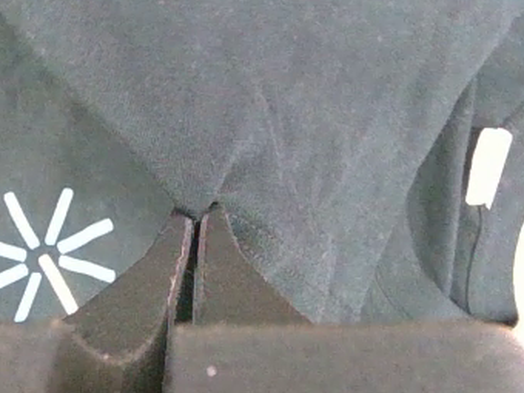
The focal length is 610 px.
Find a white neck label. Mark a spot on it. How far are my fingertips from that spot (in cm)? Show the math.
Where the fingertips would meet: at (200, 217), depth ≈ 14.9 cm
White neck label: at (487, 165), depth ≈ 25.4 cm
Ahead = object depth − fingertip depth = 25.4 − 14.9 = 10.5 cm
Right of the fingertips ≈ 11.7 cm
Down from the fingertips ≈ -0.8 cm
Straight-line distance = √(ahead² + right² + down²) = √(10.5² + 11.7² + (-0.8)²) = 15.7 cm
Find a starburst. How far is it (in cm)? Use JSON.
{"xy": [45, 259], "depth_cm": 20.4}
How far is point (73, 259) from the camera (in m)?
0.206
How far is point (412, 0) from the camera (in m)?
0.215
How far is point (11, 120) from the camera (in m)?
0.198
